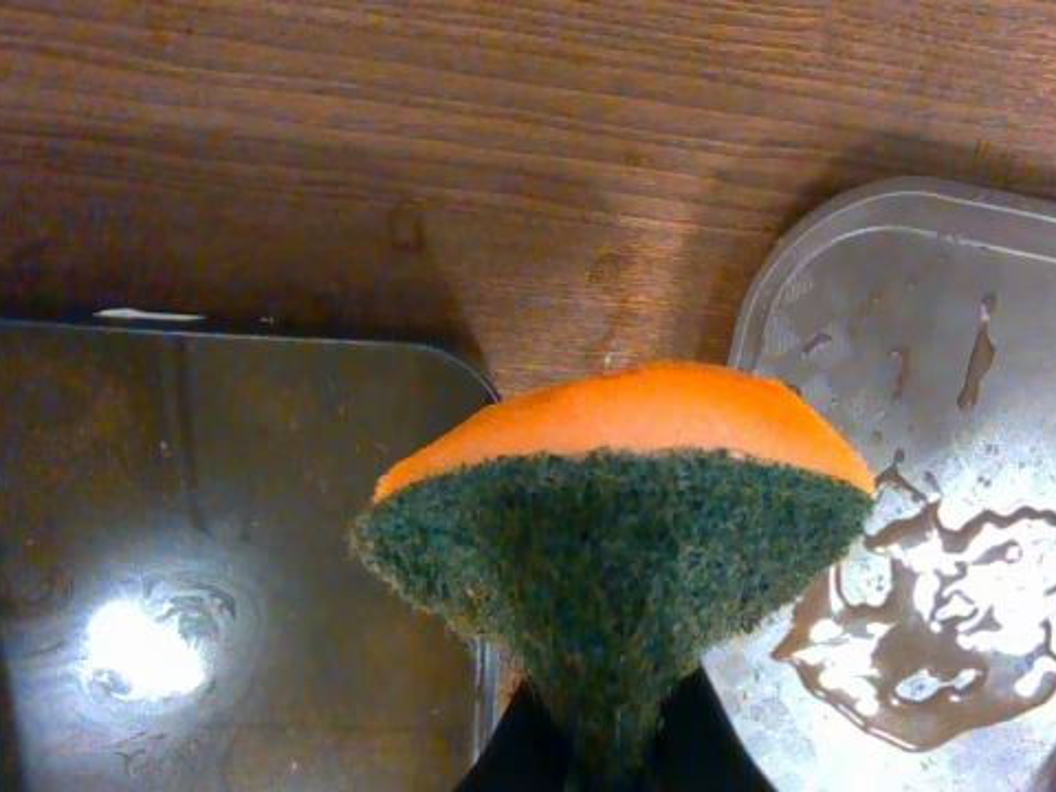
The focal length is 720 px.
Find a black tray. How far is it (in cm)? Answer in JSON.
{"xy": [137, 548], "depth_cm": 22.8}
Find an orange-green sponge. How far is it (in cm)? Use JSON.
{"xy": [621, 529], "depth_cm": 7.1}
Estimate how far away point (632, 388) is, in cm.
7.8
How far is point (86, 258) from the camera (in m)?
0.199
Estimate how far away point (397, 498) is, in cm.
7.6
